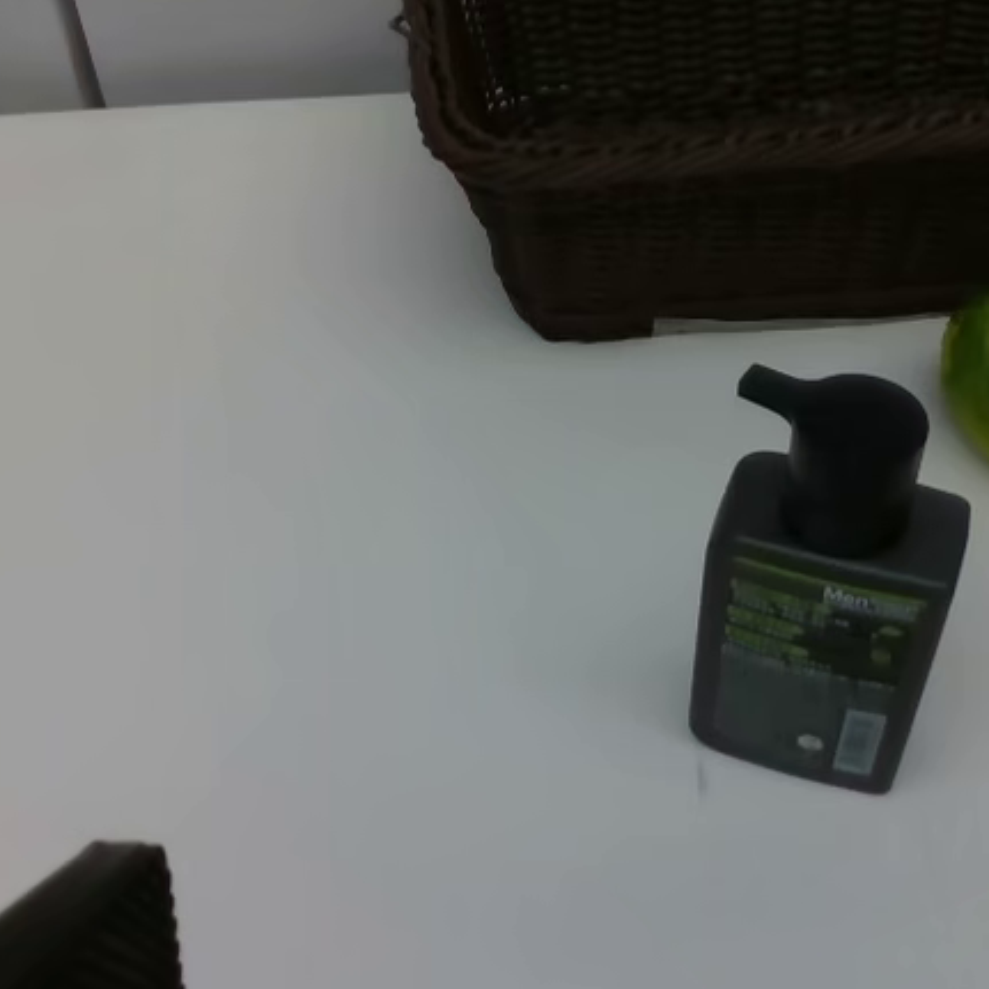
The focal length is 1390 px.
If a hand at the photo's centre reaches for the dark basket located at (712, 150), does it go left or right?
[1] right [2] left
-> [1]
Would pushing the dark bottle located at (836, 554) toward the gripper mean moving it rightward in the camera's view?
[1] no [2] yes
-> [1]
